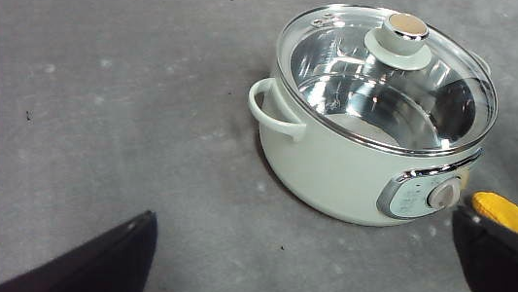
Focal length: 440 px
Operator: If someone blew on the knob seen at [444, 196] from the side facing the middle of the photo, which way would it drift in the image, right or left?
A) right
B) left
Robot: A)
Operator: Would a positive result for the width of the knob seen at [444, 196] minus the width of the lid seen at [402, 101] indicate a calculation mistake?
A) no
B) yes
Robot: B)
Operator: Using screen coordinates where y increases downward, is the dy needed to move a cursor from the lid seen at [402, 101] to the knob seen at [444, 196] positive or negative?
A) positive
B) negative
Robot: A)
